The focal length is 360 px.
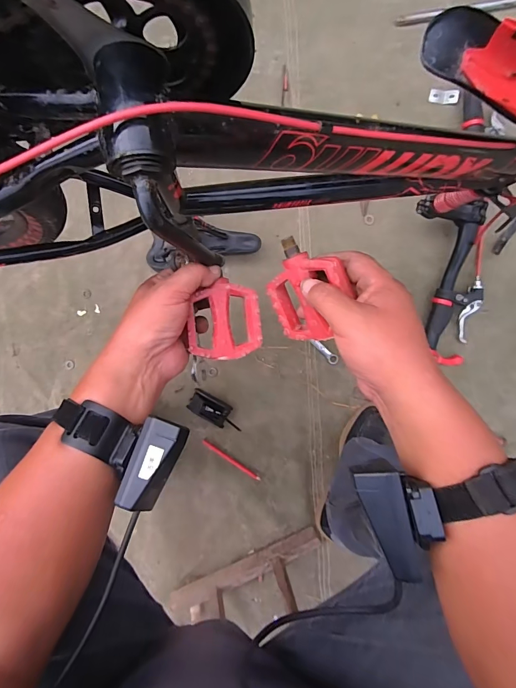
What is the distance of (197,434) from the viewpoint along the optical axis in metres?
0.737

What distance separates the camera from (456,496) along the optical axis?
24.9 centimetres

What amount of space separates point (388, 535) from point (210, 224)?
1.970 feet

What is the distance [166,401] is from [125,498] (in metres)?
0.490

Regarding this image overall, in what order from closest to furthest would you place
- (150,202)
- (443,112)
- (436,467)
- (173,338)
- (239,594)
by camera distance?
(150,202)
(436,467)
(173,338)
(443,112)
(239,594)

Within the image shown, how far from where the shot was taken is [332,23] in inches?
28.05

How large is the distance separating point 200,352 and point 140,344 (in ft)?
0.210

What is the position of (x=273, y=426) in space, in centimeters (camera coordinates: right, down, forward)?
(2.5, 16.3, 74.5)

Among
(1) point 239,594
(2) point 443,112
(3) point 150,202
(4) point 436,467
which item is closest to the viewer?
(3) point 150,202

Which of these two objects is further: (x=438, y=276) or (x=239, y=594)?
(x=239, y=594)

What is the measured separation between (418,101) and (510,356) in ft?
1.710

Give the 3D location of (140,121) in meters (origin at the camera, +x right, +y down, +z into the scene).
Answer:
(-0.074, -0.139, 0.209)

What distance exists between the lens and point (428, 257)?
69.6cm

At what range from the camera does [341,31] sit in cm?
71.8

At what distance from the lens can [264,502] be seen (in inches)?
29.39

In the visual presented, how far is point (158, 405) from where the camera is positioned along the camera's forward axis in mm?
751

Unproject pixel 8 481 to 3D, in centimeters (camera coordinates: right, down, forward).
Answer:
(-18.5, 10.1, 25.6)

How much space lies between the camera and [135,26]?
199 millimetres

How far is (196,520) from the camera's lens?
0.749 meters

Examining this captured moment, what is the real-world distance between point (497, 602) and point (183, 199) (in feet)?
1.400

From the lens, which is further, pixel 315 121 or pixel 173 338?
pixel 173 338

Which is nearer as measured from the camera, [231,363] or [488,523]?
[488,523]

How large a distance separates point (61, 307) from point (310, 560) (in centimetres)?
71.7
